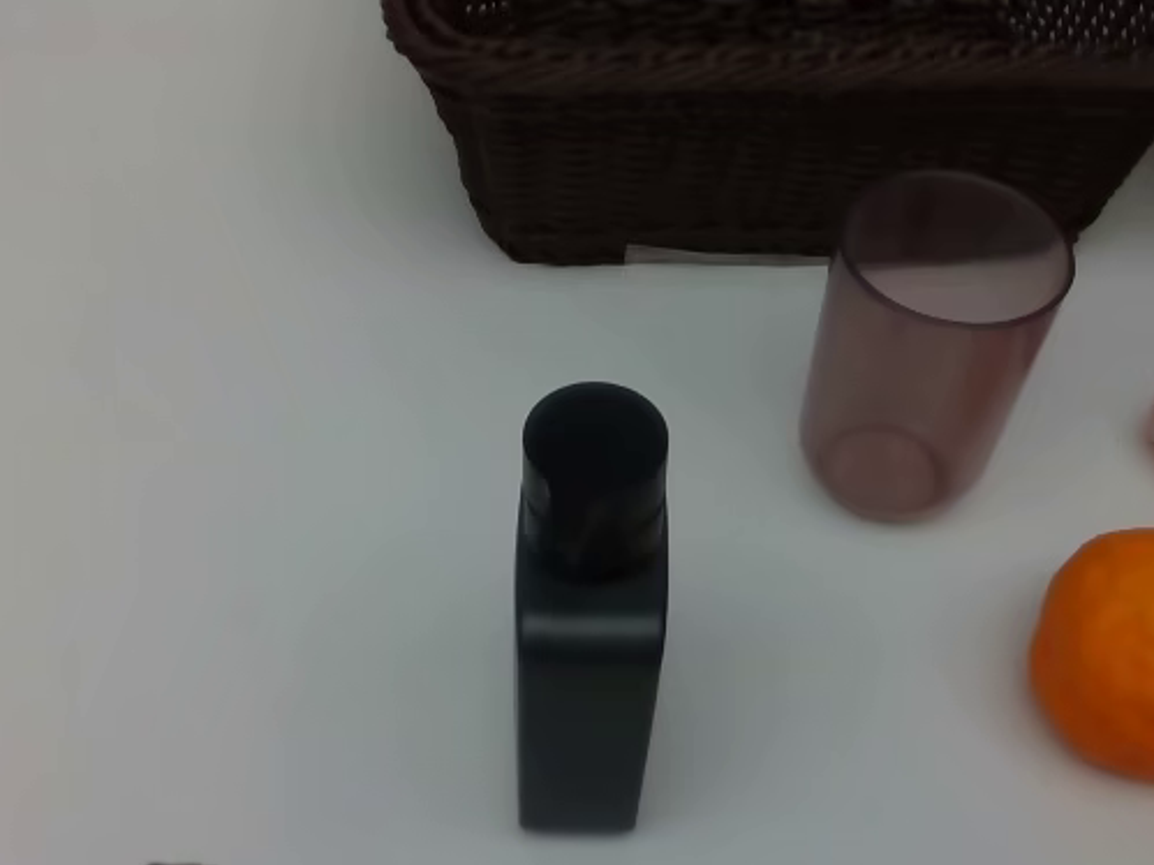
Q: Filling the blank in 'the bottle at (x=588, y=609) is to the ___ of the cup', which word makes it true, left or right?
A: left
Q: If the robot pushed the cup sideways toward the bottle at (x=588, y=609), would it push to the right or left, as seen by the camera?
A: left
